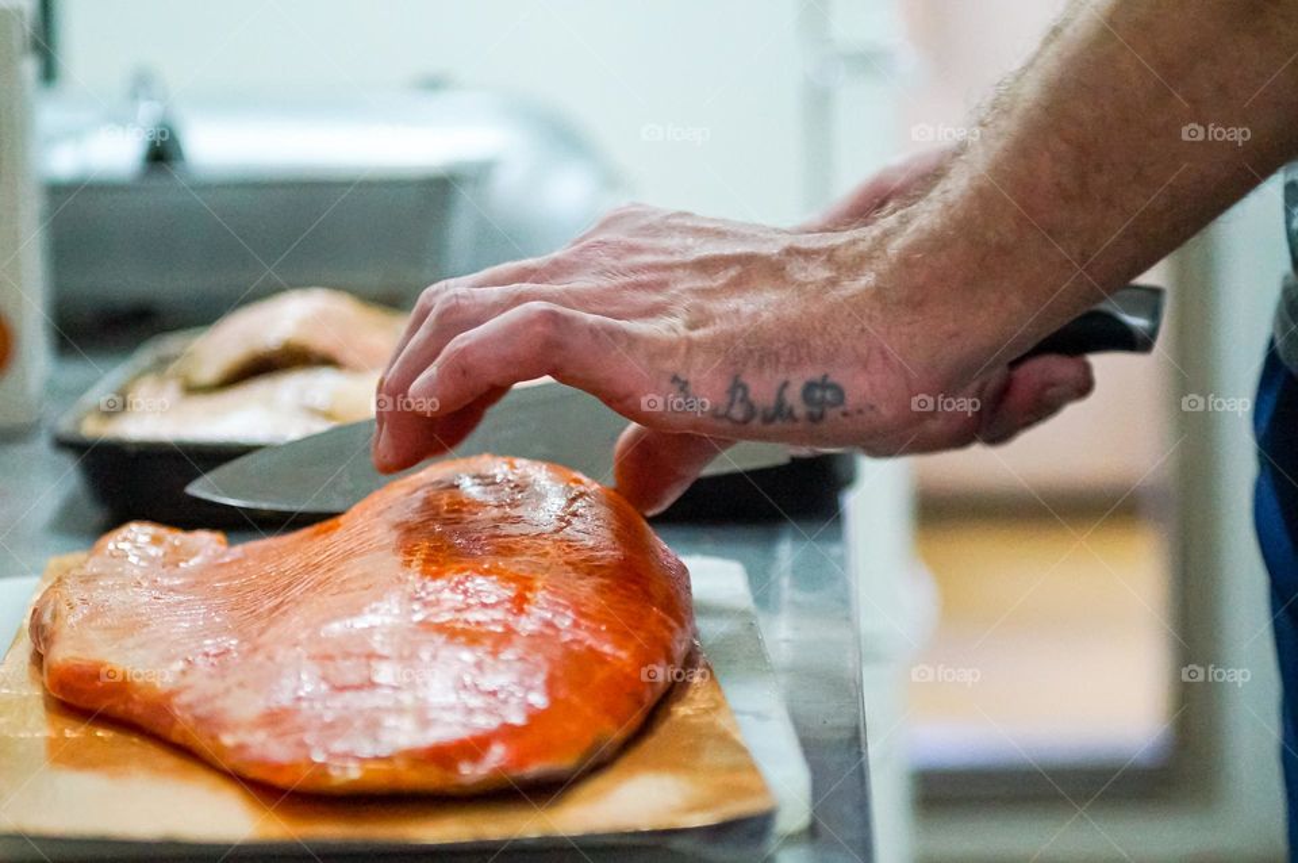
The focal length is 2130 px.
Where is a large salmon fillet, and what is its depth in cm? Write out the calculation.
Pixel: (383, 635)
Edge pixels: (42, 656), (691, 613)
Size in pixels = sqrt((691 - 42)^2 + (656 - 613)^2) = 650 px
Real size: about 18.1 cm
Distance from the camera = focal length * real size / size in pixels = 2130 * 18.1 / 650 = 59.3 cm
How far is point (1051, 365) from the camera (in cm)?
75.0
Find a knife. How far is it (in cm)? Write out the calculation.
Pixel: (571, 428)
Edge pixels: (185, 488), (1159, 326)
Size in pixels = sqrt((1159 - 185)^2 + (488 - 326)^2) = 987 px
Real size: about 35.0 cm
Distance from the camera = focal length * real size / size in pixels = 2130 * 35.0 / 987 = 75.5 cm
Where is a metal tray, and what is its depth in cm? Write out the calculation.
Pixel: (189, 460)
Edge pixels: (54, 438), (833, 498)
Size in pixels = sqrt((833 - 54)^2 + (498 - 438)^2) = 781 px
Real size: about 29.4 cm
Distance from the camera = focal length * real size / size in pixels = 2130 * 29.4 / 781 = 80.2 cm
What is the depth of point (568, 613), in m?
0.59
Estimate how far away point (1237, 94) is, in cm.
60.4
